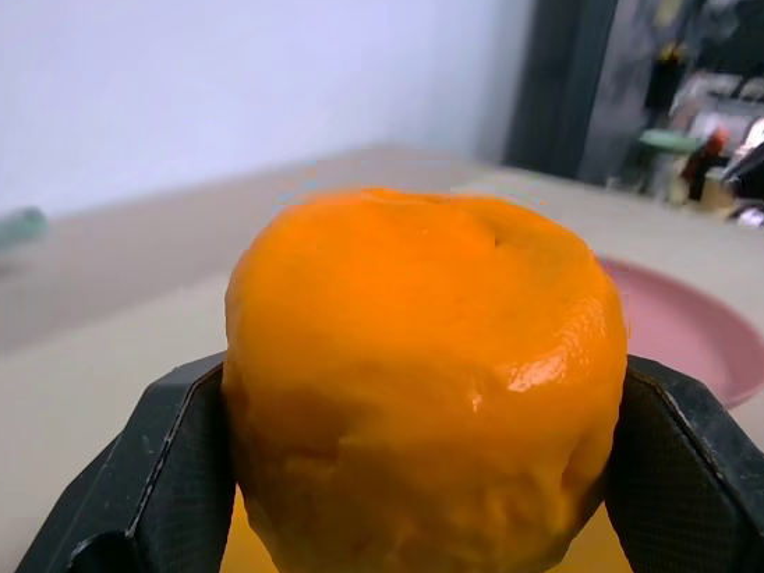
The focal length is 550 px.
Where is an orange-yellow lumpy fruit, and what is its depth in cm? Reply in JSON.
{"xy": [424, 400], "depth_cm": 6.2}
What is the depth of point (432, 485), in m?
0.063
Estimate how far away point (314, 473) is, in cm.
6.8
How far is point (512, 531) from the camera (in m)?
0.068
